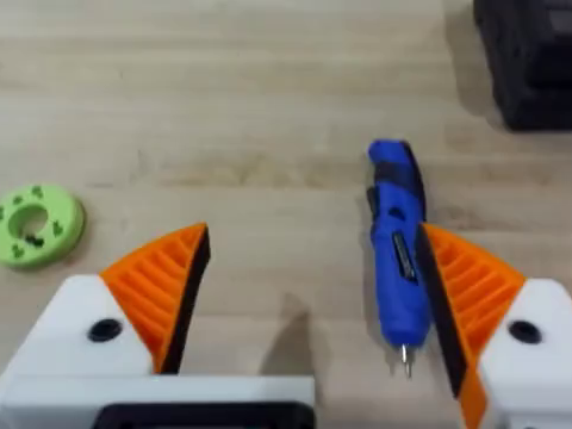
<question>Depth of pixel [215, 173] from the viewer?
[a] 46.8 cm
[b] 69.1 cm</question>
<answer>a</answer>
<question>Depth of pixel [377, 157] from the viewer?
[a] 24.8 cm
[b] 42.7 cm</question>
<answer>b</answer>
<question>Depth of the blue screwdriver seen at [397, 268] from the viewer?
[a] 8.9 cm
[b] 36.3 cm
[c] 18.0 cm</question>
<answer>b</answer>
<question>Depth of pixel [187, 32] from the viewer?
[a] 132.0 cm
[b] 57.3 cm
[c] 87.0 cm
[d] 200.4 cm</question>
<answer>b</answer>
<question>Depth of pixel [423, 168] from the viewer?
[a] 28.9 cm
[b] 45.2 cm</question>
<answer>b</answer>
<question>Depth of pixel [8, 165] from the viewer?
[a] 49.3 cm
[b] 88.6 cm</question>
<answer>a</answer>
